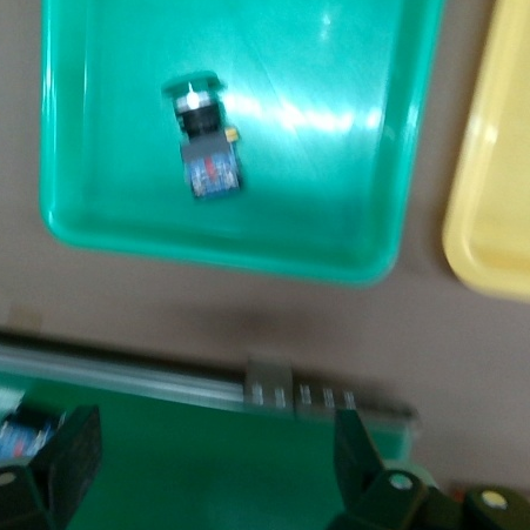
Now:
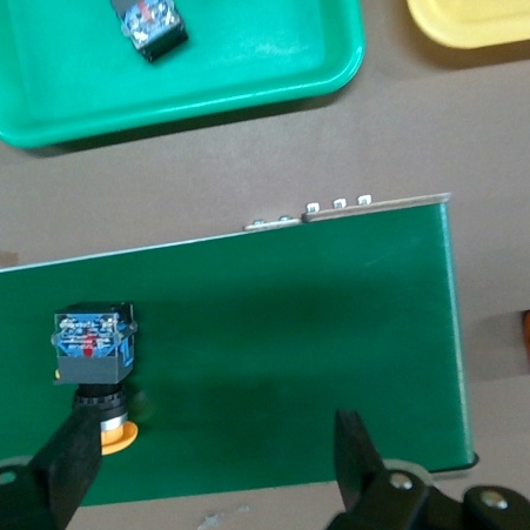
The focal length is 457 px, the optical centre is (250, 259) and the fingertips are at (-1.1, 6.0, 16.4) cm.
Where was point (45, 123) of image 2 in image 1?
[93, 226]
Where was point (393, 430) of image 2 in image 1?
out of view
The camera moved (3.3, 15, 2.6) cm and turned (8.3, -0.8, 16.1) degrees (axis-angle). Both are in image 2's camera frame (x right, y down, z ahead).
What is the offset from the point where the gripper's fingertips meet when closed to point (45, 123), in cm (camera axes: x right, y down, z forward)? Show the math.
Same point in image 1: (93, 226)
Lens distortion: small
Without the rotation = (93, 226) rotated by (-8.3, 0.8, -16.1) degrees = (105, 336)
Parallax in y = 336 - 123 = 213 px
Pixels from centre = 336 - 259 = 77 px
Depth = (focal length · move down - pixels from centre · move ahead) / parallax = (457 · 15 - 77 · 2.6) / 213 = (6855 - 200.2) / 213 = 6654.8 / 213 = 31.2 cm
Right of the camera ≈ -14.2 cm
Down from the camera ≈ -9.4 cm
Offset = (right, down, depth) - fingertips = (-14.2, -9.4, 31.2) - (-1.1, 6.0, 16.4) = (-13.1, -15.4, 14.8) cm
Is that point where the fingertips would close? no
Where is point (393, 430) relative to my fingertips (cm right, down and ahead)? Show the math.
Same point in image 1: out of view, so can't triangulate
Depth ≈ 25.5 cm
Right of the camera ≈ 8.0 cm
Down from the camera ≈ 9.7 cm
Offset = (right, down, depth) - fingertips = (8.0, 9.7, 25.5) - (-1.1, 6.0, 16.4) = (9.1, 3.7, 9.1) cm
Is that point where the fingertips would close? no
